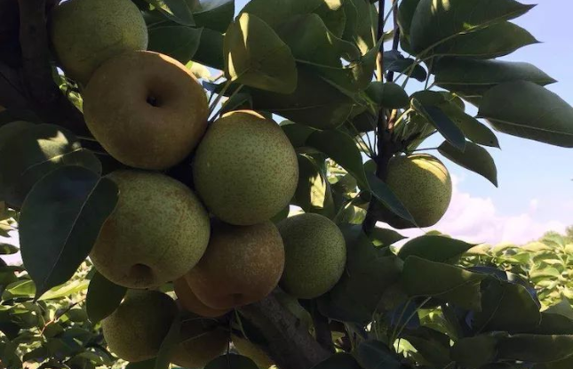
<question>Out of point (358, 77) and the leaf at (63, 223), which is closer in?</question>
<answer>The leaf at (63, 223) is nearer the lens.</answer>
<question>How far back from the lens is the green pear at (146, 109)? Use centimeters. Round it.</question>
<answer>I'd estimate 62 cm.</answer>
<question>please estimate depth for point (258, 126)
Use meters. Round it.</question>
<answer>0.65 m, roughly.</answer>
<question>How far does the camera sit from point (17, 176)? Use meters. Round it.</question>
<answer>Somewhere near 0.63 m.</answer>
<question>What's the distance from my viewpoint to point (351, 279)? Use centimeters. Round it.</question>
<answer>That's 78 cm.</answer>
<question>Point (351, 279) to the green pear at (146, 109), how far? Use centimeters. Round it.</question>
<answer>About 25 cm.</answer>
